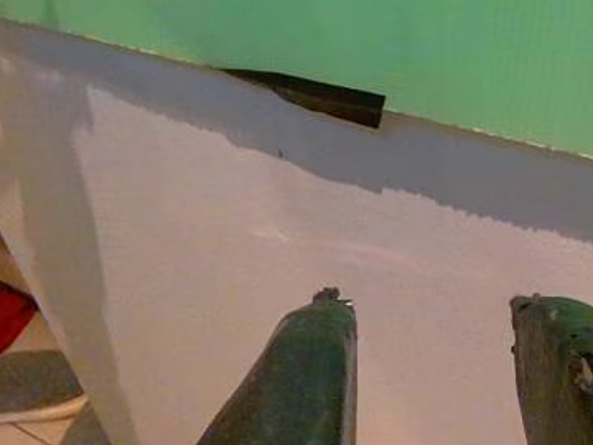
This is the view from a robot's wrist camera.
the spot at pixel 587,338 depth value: 7.3 cm
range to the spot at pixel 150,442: 68.6 cm
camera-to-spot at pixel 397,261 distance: 31.0 cm
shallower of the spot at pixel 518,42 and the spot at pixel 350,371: The spot at pixel 350,371
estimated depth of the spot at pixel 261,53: 27.3 cm
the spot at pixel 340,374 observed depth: 7.4 cm
